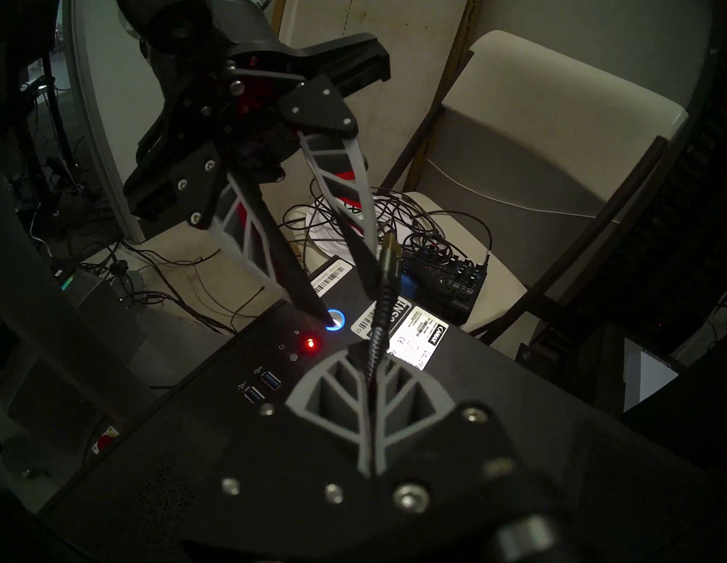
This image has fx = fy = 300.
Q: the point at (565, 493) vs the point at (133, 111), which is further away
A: the point at (133, 111)
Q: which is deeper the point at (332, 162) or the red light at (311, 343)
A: the red light at (311, 343)
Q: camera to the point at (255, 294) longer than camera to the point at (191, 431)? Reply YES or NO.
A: YES
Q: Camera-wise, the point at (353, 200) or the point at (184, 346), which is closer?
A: the point at (353, 200)
